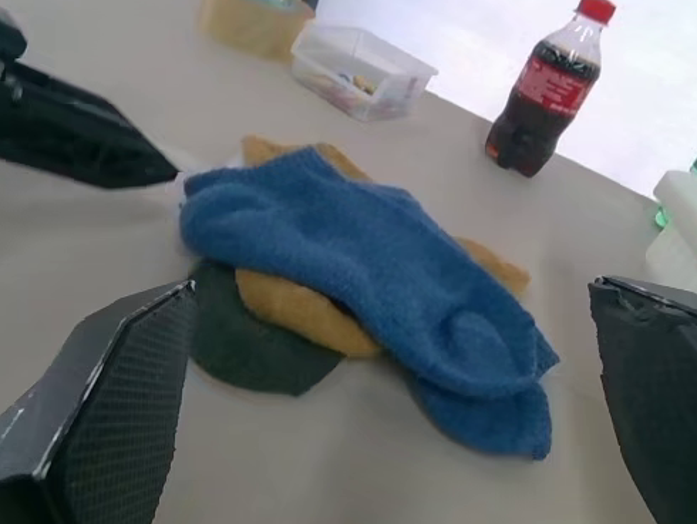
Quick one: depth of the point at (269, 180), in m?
0.270 m

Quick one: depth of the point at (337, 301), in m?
0.235 m

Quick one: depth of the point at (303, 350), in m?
0.226 m

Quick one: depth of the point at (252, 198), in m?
0.257 m

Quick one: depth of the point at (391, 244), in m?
0.268 m

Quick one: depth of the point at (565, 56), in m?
0.454 m

